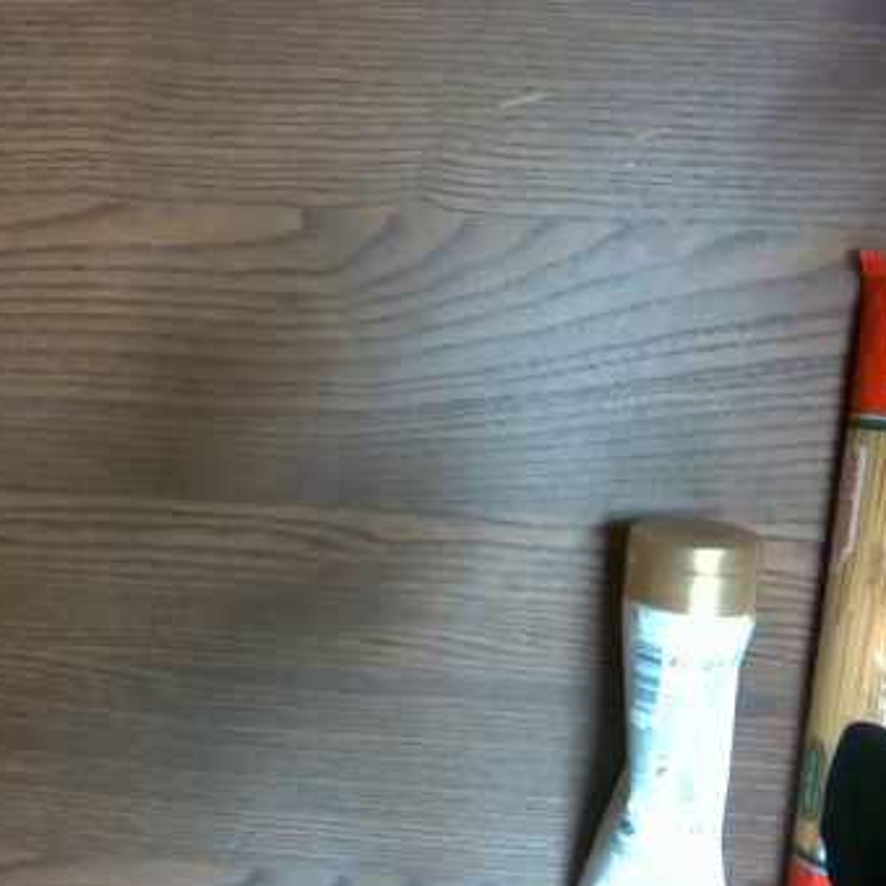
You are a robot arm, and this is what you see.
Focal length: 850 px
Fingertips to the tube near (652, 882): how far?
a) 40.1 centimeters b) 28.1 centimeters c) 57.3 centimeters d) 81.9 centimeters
b
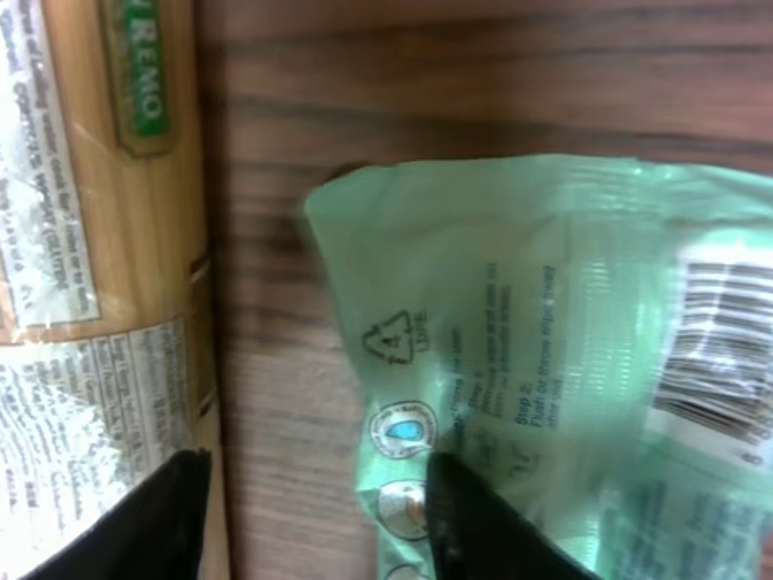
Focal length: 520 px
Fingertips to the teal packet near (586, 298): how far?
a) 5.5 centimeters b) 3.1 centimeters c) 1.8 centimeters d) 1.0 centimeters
a
